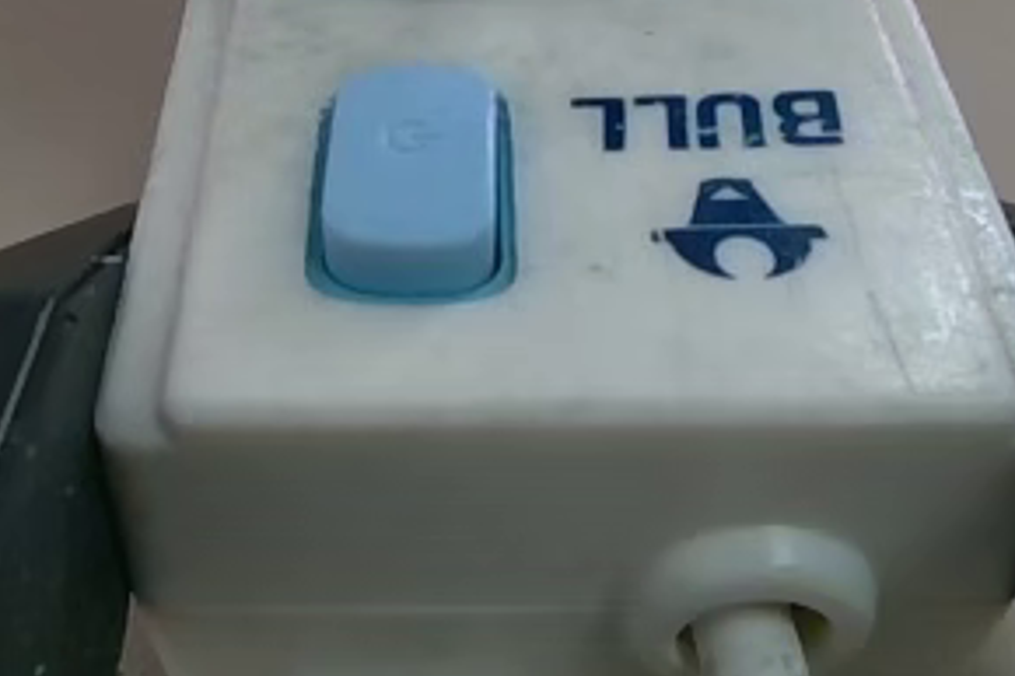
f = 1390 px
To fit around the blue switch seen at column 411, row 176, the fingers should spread 0.01 m.
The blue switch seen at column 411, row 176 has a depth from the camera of 0.09 m.
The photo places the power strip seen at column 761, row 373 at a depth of 0.08 m.
